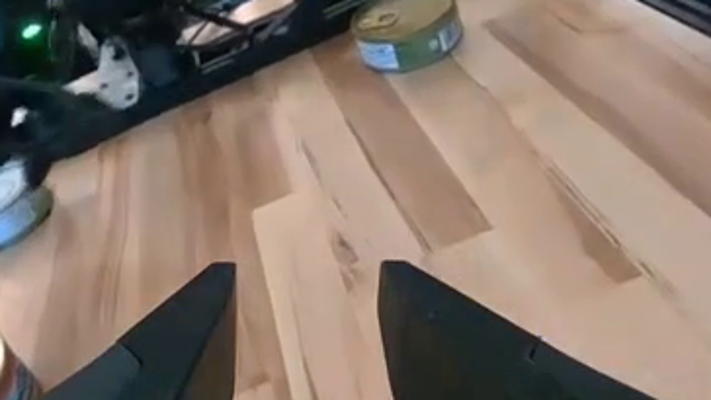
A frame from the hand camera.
How far away from the viewer does the lone gold-topped tin sit in metres? Digits only. It may not be in the frame, in which case answer 'null'.
Answer: 0.505
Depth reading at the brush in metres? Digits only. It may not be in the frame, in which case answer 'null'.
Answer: null
